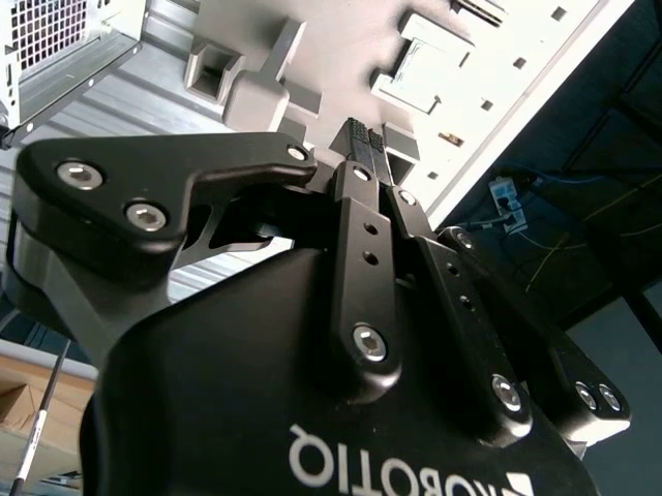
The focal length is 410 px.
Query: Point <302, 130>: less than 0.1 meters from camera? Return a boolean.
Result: False
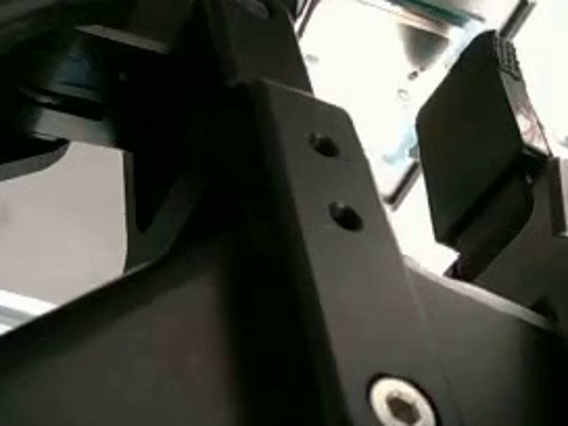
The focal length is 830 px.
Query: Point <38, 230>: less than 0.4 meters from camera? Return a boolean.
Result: True
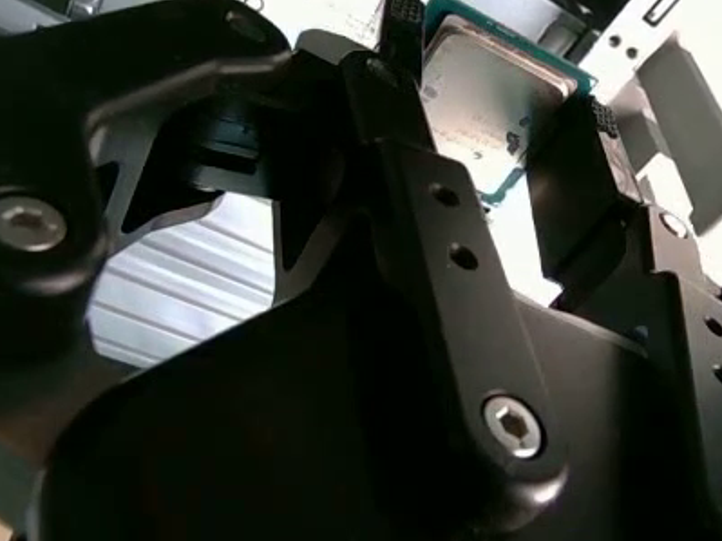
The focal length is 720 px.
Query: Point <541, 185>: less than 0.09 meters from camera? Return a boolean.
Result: False
